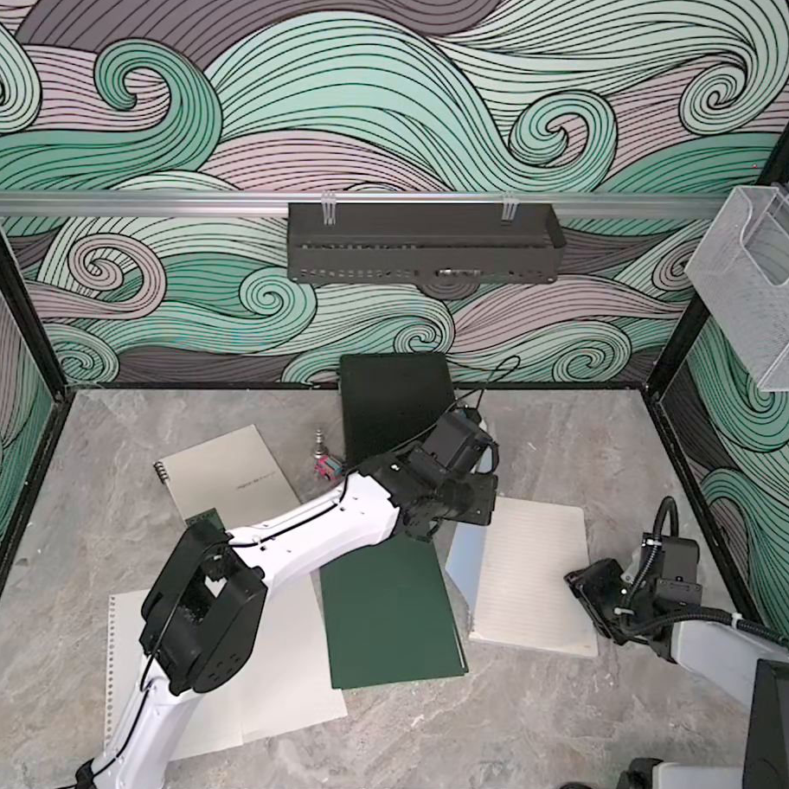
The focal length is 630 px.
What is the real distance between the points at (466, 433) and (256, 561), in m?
0.278
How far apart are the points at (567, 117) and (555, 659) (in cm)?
76.7
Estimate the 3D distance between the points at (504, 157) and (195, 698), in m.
0.841
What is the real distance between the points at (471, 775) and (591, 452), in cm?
60.3
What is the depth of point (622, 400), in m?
1.219
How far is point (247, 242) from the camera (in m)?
1.055
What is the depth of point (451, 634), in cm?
91.4
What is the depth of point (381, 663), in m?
0.888
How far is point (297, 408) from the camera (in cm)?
120.9
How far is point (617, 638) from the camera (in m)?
0.838
